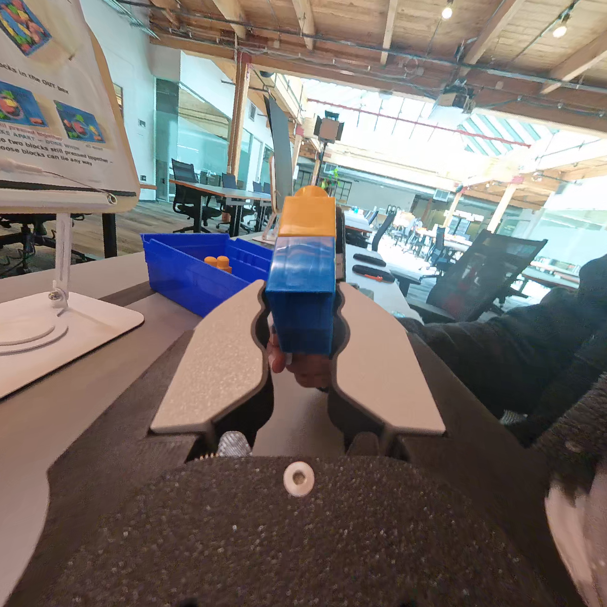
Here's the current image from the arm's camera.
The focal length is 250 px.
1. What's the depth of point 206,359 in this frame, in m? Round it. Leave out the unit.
0.08
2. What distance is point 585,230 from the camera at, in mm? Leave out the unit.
4701
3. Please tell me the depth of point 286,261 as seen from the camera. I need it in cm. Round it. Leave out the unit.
12
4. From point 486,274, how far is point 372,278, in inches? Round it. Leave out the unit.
19
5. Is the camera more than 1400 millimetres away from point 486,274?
Nope
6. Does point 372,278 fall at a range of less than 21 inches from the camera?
Nope
